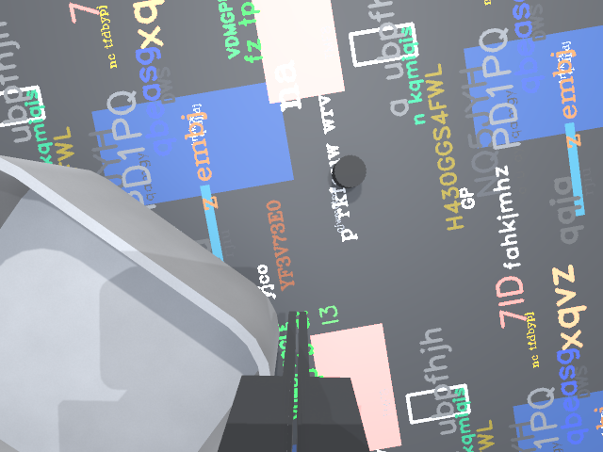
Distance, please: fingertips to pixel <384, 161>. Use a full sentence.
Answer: The Euclidean distance from the gripper fingertips to pixel <384, 161> is 10.4 cm.
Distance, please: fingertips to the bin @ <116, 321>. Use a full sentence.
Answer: The Euclidean distance from the gripper fingertips to the bin @ <116, 321> is 11.3 cm.
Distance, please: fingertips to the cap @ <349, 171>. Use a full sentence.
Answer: The Euclidean distance from the gripper fingertips to the cap @ <349, 171> is 8.3 cm.
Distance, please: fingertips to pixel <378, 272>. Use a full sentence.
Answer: The Euclidean distance from the gripper fingertips to pixel <378, 272> is 7.1 cm.
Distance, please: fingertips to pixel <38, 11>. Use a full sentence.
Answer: The Euclidean distance from the gripper fingertips to pixel <38, 11> is 21.5 cm.
